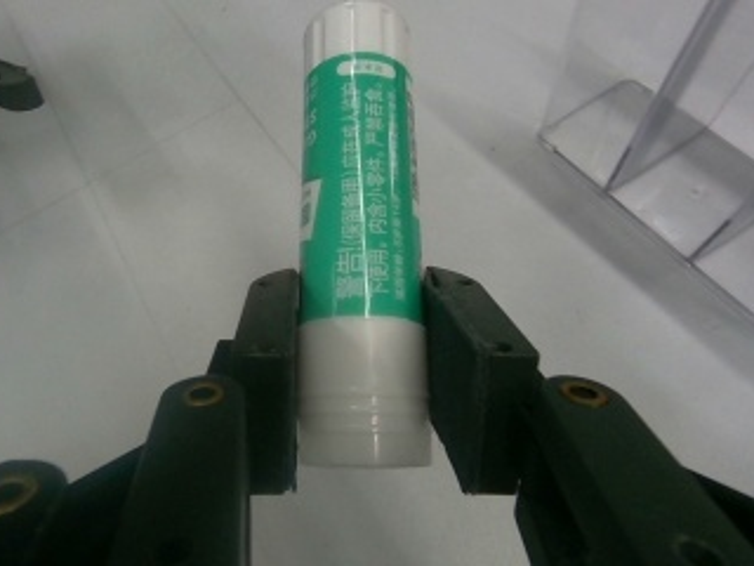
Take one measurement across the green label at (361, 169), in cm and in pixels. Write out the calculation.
Physical size ≈ 4.8 cm
Edge pixels: (361, 53), (361, 314)
Size in pixels = 314 - 53 = 261 px
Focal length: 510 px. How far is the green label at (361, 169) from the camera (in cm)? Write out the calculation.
Distance from the camera = focal length · physical size / size in pixels = 510 · 4.8 / 261 = 9.4 cm
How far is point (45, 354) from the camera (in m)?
0.226
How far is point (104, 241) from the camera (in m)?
0.249
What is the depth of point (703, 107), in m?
0.154
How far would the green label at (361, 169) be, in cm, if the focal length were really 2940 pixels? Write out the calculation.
Distance from the camera = focal length · physical size / size in pixels = 2940 · 4.8 / 261 = 54.1 cm
